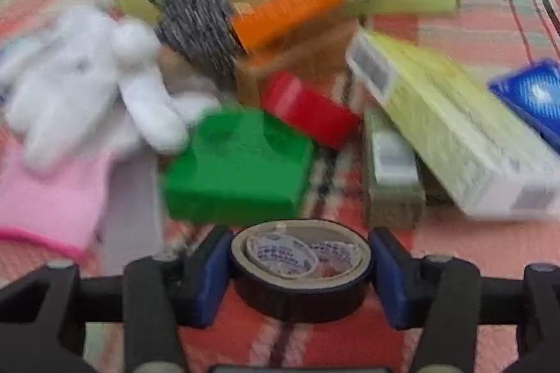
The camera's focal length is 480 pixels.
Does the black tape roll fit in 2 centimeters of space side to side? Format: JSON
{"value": false}

